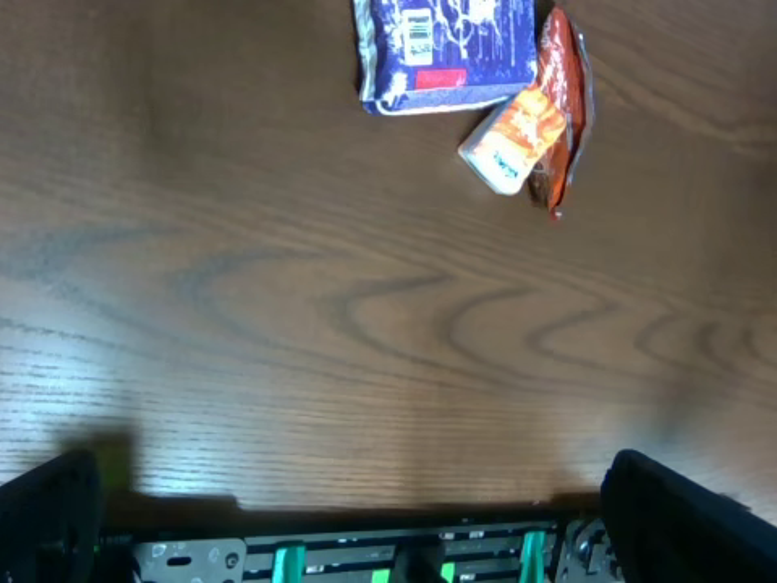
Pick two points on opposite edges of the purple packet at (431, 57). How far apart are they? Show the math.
Real size ≈ 12.5 cm
Endpoints: (361, 57), (536, 57)
Size in pixels = 536 - 361 = 175 px
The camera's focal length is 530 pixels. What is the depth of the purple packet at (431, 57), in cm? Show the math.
Depth = focal length · real size / size in pixels = 530 · 12.5 / 175 = 37.9 cm
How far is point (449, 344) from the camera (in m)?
0.445
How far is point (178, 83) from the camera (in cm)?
33.3
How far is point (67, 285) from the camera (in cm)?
32.3
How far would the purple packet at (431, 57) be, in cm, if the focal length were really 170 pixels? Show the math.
Depth = focal length · real size / size in pixels = 170 · 12.5 / 175 = 12.1 cm
